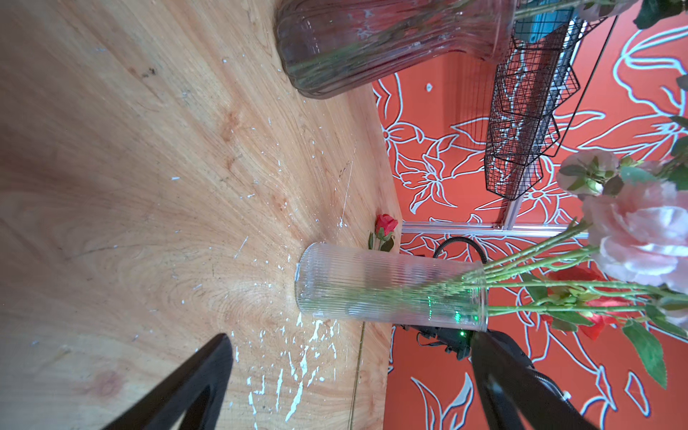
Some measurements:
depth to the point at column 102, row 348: 12.3 centimeters
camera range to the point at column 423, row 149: 74.9 centimeters
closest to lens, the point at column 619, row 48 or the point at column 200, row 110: the point at column 200, row 110
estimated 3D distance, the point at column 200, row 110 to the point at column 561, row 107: 73.0 centimeters
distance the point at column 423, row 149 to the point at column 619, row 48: 42.3 centimeters
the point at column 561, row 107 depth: 56.1 centimeters
